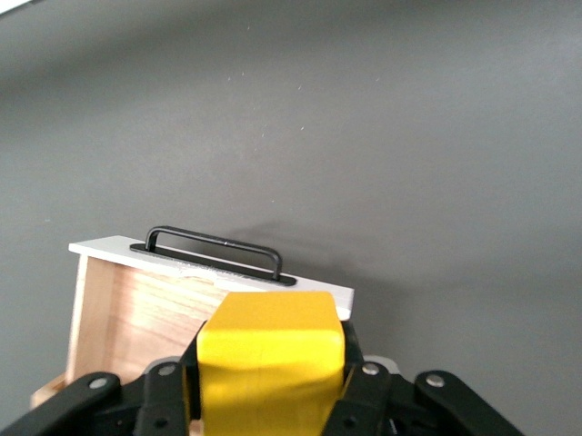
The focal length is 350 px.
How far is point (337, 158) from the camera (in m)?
0.490
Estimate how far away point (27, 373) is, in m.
0.646
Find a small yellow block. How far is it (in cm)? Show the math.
Pixel: (271, 345)
Edges: (198, 363), (343, 363)
Span in the image = 343 - 198 = 145 px
Actual span ≈ 4.6 cm
Distance from the camera = focal length * actual span / span in the image = 350 * 4.6 / 145 = 11.1 cm
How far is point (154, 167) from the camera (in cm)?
54.4
